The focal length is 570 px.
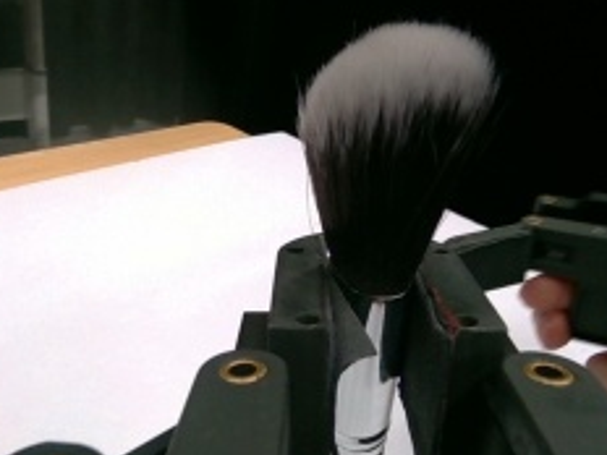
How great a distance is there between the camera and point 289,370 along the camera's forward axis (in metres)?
0.078

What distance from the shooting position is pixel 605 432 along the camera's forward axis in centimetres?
5.9

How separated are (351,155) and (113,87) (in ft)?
6.938

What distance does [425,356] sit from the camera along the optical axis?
84mm

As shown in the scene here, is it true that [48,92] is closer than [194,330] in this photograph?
No

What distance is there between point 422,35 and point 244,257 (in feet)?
1.101

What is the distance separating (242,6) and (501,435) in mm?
1534

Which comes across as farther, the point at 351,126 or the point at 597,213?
the point at 597,213

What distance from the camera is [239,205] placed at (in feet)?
1.568

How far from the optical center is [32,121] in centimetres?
170.5

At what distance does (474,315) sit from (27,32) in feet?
5.929

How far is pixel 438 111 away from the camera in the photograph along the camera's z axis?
0.249 feet

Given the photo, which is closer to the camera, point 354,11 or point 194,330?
point 194,330

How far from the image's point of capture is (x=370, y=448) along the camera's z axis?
97 millimetres

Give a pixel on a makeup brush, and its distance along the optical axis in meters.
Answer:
(385, 192), 0.080 meters

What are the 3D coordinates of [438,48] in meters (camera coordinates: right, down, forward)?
(0.018, -0.024, 0.077)

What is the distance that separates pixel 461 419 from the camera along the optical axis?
3.09 inches

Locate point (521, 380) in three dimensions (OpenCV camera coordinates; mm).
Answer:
(27, 19, 69)
